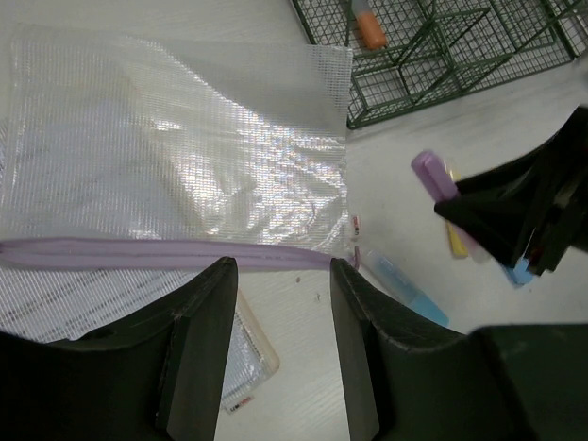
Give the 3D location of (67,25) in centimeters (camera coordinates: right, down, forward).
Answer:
(-22.9, -19.7, 37.3)

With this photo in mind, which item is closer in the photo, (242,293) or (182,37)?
(242,293)

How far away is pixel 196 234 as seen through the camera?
1.167 ft

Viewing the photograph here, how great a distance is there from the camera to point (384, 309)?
0.294 ft

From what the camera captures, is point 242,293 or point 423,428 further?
point 242,293

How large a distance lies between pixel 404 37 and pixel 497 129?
17.4 cm

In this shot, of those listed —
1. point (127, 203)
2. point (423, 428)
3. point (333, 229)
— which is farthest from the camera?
point (333, 229)

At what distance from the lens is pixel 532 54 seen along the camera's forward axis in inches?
21.07

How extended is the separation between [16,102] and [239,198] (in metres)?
0.224

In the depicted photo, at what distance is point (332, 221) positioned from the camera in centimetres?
39.7

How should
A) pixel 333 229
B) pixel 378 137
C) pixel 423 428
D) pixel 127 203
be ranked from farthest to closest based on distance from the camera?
pixel 378 137
pixel 333 229
pixel 127 203
pixel 423 428

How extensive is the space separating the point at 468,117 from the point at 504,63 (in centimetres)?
11.5

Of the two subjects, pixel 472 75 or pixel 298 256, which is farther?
pixel 472 75

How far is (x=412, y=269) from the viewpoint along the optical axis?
0.409 metres

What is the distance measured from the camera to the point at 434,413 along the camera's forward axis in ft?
0.154

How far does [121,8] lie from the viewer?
392 mm

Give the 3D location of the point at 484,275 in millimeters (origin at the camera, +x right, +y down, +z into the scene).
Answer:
(225, 65, 430)

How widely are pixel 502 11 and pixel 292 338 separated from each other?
552 millimetres

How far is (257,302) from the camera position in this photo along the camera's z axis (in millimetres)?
360

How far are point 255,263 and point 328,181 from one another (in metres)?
0.122

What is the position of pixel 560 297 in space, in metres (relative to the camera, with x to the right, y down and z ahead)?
(0.330, 0.096, 0.449)

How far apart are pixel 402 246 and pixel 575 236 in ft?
0.624

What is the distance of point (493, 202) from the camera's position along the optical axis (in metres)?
0.271
